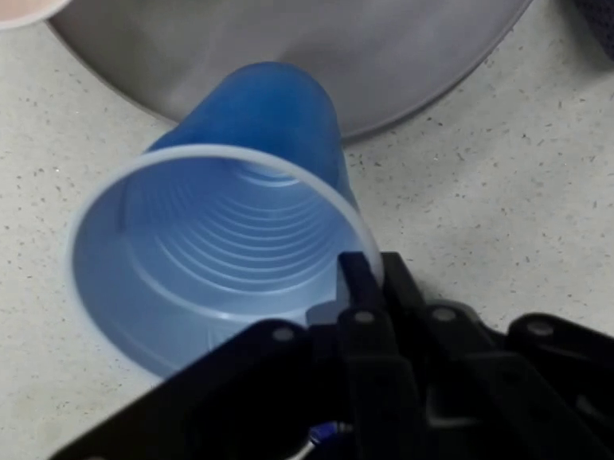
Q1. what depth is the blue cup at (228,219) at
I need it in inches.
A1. 9.1

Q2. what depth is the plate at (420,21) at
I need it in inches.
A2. 11.4

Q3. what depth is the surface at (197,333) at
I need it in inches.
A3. 7.8

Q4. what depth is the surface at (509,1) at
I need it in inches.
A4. 11.0

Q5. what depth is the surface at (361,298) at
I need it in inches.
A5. 5.3

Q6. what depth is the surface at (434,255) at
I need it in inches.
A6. 14.3

